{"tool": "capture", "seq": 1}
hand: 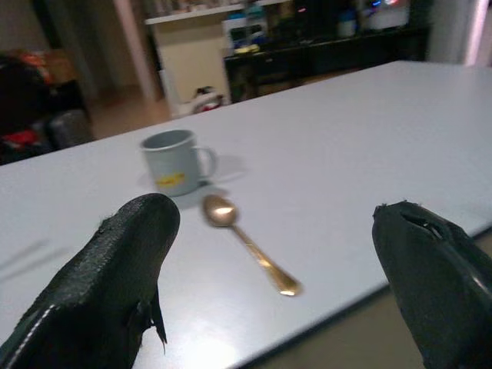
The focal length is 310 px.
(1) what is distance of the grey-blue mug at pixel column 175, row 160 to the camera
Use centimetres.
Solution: About 42.6 cm from the camera.
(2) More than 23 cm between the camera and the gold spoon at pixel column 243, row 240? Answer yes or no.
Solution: Yes.
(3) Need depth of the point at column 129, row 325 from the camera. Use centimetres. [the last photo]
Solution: I'd estimate 6.8 cm.
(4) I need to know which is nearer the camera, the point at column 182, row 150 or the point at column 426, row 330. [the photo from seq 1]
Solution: The point at column 426, row 330, by the look of it.
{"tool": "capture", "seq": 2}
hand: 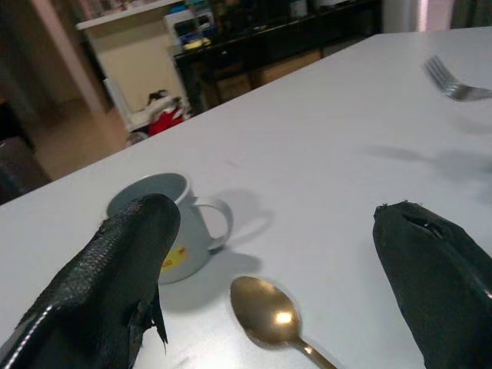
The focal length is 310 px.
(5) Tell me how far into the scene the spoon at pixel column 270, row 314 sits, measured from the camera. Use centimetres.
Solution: 22.4 cm.
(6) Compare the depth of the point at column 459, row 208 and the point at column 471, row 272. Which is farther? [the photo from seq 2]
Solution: The point at column 459, row 208 is more distant.
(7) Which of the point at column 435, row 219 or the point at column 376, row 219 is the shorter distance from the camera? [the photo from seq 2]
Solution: The point at column 435, row 219, I think.
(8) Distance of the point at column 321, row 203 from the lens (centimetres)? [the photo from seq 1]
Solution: Looks like 38.7 cm.
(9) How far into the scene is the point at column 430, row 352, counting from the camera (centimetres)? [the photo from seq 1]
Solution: Roughly 7.3 cm from the viewpoint.
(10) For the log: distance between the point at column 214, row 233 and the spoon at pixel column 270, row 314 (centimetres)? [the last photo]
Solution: About 13.3 cm, straight-line.
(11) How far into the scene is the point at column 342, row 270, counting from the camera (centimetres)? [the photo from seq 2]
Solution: Somewhere near 26.0 cm.
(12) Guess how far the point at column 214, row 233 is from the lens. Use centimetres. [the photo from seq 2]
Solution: About 34.0 cm from the camera.
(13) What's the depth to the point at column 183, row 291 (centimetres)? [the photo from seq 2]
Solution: It's about 28.3 cm away.
